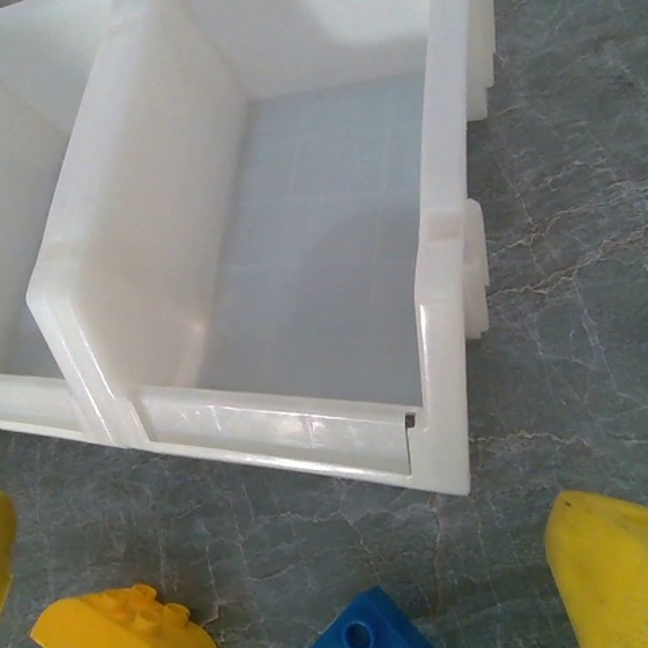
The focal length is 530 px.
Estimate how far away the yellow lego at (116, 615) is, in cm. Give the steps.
Actual size ≈ 5.2 cm
Endpoints: (39, 615), (189, 615)
Apparent size = 189 - 39 = 150 px
Distance from the camera = focal length · actual size / apparent size = 530 · 5.2 / 150 = 18.4 cm
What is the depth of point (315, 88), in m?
0.24
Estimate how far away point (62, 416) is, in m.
0.20
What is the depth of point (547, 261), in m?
0.18
